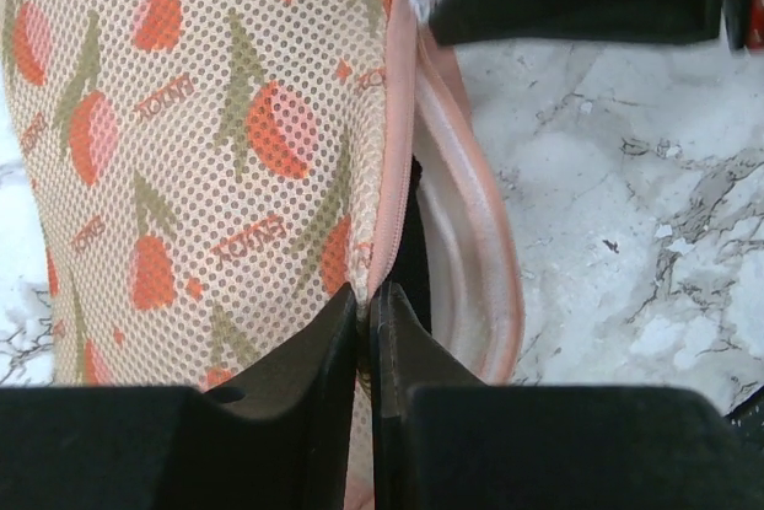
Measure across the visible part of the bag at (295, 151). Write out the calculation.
True size ≈ 16.4 cm
Opposite edges: (25, 159), (478, 147)
Size in pixels = √((478 - 25)² + (159 - 147)²) = 453 px
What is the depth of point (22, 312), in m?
0.225
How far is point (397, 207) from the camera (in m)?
0.137
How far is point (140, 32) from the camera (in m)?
0.166
